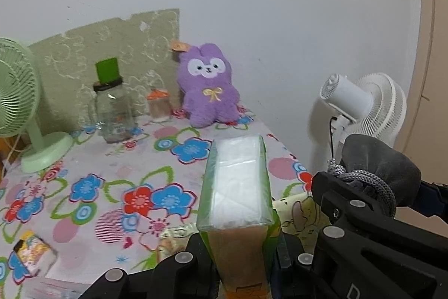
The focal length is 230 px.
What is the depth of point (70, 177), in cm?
36.1
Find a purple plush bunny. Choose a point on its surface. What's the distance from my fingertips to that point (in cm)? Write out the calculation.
Where the fingertips would meet: pixel (241, 214), depth ≈ 13.1 cm
Purple plush bunny: pixel (211, 98), depth ≈ 50.2 cm
Ahead = object depth − fingertip depth = 50.2 − 13.1 = 37.1 cm
Right of the fingertips ≈ -6.8 cm
Down from the fingertips ≈ -16.0 cm
Straight-line distance = √(ahead² + right² + down²) = √(37.1² + (-6.8)² + (-16.0)²) = 41.0 cm
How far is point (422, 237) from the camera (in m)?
0.054
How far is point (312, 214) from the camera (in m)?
0.206
